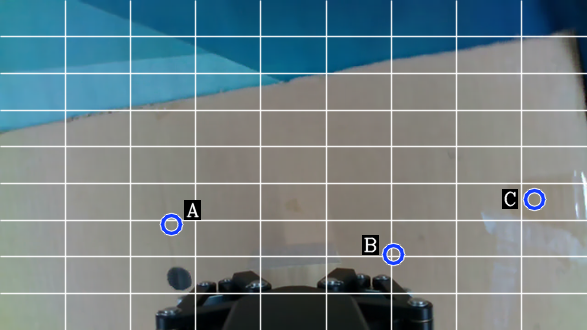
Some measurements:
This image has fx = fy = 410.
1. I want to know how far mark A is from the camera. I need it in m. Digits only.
0.371
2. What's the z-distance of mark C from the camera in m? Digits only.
0.334
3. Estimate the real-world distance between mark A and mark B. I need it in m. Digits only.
0.196
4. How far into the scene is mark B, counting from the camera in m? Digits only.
0.351
